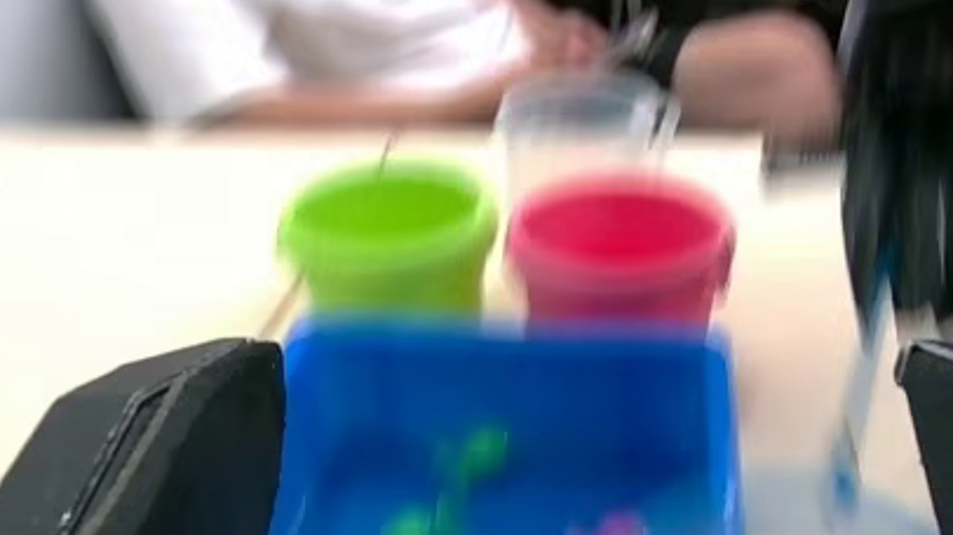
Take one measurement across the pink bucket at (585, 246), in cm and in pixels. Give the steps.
Physical span ≈ 10.8 cm
Opposite edges: (505, 244), (733, 252)
Span in the image = √((733 - 505)² + (252 - 244)²) = 228 px
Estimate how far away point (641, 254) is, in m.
0.494
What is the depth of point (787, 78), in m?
0.897
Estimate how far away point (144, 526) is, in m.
0.062
